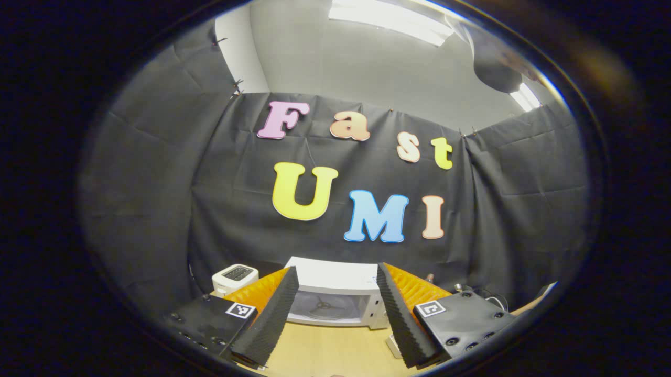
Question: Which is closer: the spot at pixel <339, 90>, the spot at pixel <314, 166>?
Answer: The spot at pixel <314, 166>.

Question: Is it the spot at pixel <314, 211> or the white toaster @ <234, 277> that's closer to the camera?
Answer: The white toaster @ <234, 277>.

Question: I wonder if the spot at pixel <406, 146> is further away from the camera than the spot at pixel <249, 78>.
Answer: No.

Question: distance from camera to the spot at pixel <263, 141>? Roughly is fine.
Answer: Roughly 92 cm.

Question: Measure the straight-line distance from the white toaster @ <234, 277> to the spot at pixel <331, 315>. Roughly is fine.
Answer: Roughly 42 cm.

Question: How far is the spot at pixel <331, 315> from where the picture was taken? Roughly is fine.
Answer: Roughly 50 cm.

